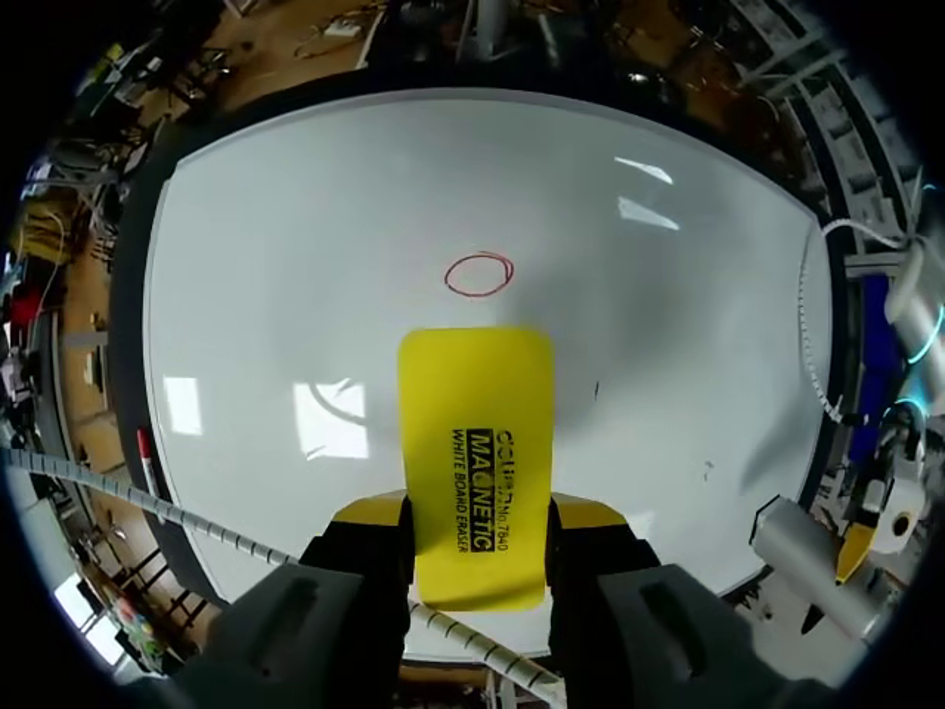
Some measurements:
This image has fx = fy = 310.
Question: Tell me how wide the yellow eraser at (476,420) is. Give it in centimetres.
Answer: Approximately 4.4 cm.

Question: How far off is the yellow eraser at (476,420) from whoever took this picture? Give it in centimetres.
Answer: Approximately 8.8 cm.

